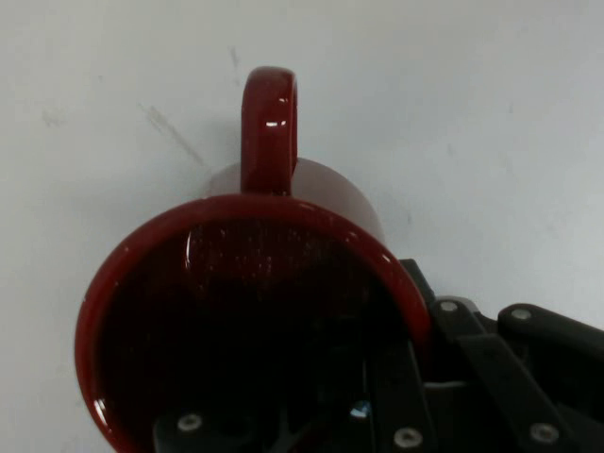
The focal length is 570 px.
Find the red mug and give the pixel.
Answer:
[255,320]

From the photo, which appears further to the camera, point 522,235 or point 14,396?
point 14,396

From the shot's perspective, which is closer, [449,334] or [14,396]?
[449,334]

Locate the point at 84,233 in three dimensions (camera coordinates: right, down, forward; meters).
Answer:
(-0.106, 0.004, 0.280)

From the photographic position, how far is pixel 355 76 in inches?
10.14

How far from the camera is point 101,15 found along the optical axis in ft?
0.93

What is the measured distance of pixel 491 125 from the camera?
0.24m

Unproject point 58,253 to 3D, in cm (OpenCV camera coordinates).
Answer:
(-12.0, 1.4, 28.2)

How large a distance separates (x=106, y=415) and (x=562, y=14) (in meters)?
0.23

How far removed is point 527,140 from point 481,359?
0.503 feet

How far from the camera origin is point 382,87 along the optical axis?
0.26 m

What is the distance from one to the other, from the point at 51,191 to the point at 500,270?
0.705 ft

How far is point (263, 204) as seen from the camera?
13.4cm

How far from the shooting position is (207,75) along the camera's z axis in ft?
0.89

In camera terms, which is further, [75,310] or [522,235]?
[75,310]

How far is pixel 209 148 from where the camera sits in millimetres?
269

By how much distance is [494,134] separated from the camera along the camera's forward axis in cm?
24.5

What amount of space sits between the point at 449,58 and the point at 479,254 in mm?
86
